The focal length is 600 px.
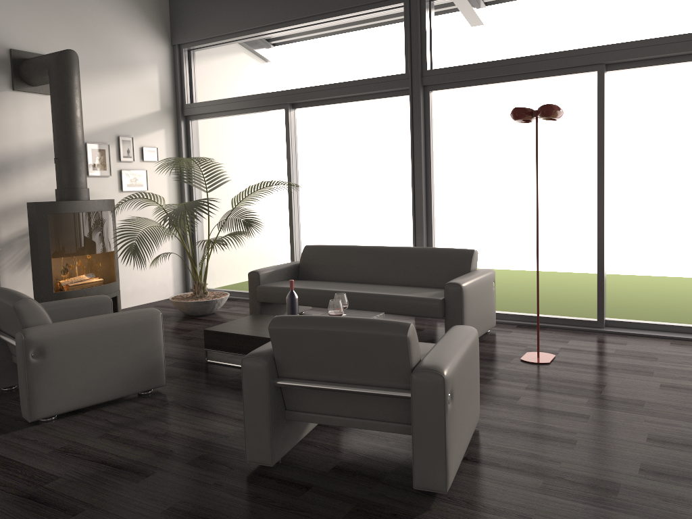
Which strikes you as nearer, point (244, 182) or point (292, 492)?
point (292, 492)

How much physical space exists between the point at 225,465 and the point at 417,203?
3.54 meters

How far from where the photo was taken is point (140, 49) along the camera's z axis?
690cm

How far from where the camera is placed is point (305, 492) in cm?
252

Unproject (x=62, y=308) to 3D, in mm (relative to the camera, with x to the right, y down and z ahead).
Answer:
(-1976, 503, 4174)

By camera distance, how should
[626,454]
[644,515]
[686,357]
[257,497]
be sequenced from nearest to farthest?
[644,515], [257,497], [626,454], [686,357]

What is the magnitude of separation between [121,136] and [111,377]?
12.4ft

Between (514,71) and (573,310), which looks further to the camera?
(573,310)

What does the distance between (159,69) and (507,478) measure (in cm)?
620

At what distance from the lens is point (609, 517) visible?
7.42ft

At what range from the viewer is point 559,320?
5.26 meters

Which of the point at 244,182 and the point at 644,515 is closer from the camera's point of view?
the point at 644,515

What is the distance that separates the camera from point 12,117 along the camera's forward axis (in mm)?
5649

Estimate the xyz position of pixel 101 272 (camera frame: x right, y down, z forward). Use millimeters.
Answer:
(-2453, 358, 6013)

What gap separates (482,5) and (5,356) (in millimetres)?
6163

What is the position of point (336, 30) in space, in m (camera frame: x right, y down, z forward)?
(-0.12, -2.82, 8.18)

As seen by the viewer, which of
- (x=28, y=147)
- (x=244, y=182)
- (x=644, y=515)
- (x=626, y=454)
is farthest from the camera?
(x=244, y=182)

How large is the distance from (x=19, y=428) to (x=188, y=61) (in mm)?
5206

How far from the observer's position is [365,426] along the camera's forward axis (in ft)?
8.71

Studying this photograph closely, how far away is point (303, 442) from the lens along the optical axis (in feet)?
9.91

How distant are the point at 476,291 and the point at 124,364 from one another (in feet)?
8.67

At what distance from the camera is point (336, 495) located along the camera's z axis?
2486 millimetres

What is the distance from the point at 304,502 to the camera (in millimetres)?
2441
